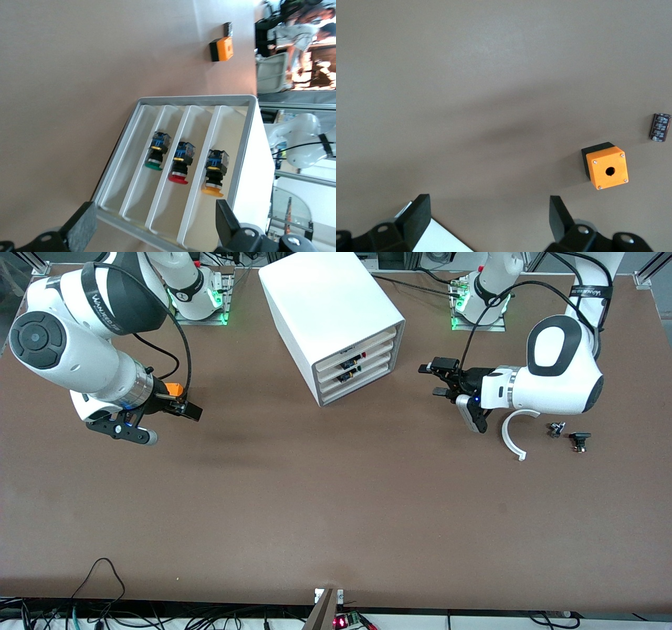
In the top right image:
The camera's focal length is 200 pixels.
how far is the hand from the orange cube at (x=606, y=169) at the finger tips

36.3 centimeters

